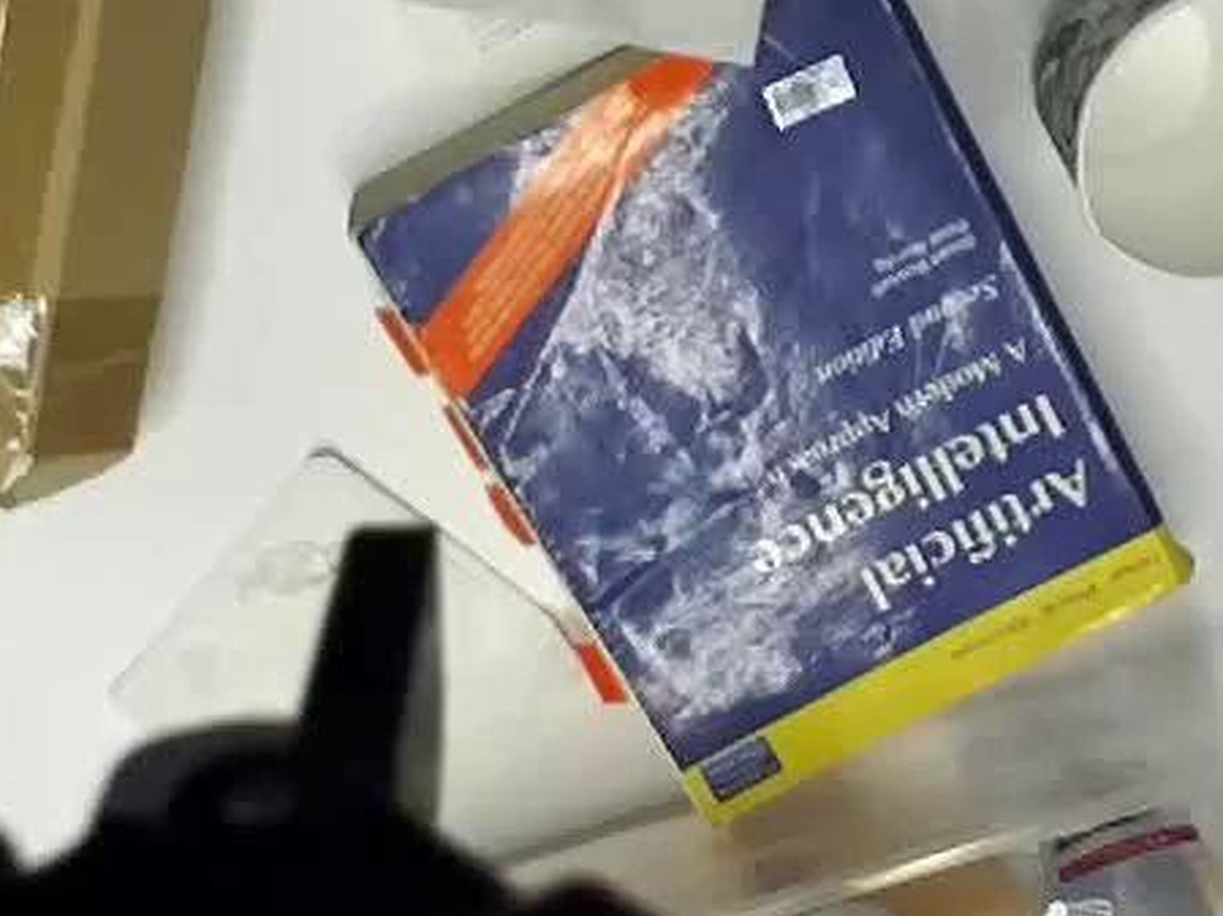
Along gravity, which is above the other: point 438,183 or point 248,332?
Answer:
point 438,183
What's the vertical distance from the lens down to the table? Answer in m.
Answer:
around 0.641 m
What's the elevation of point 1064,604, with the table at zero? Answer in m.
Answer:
around 0.048 m
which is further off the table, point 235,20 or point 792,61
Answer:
point 792,61
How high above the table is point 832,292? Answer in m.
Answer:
around 0.040 m
